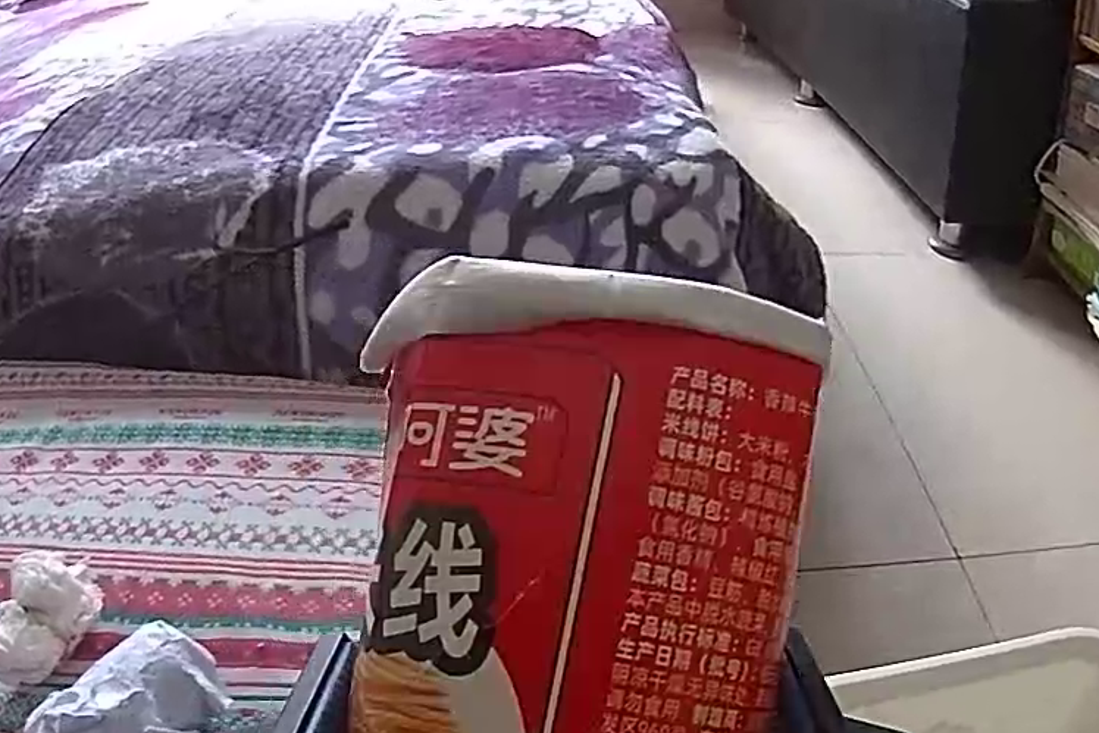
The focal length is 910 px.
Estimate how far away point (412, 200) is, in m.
0.53
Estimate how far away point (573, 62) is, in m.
0.71
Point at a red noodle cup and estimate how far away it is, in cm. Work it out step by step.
Position in the image: (594, 442)
Edges: (359, 658), (769, 716)
Span in pixels = sqrt((769 - 359)^2 + (716 - 658)^2) = 414 px
Real span: about 4.6 cm
Depth = focal length * real span / span in pixels = 910 * 4.6 / 414 = 10.1 cm
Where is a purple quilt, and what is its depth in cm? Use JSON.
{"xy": [144, 171], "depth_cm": 55.7}
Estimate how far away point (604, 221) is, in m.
0.53
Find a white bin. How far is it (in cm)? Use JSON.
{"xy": [1067, 727], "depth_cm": 36.2}
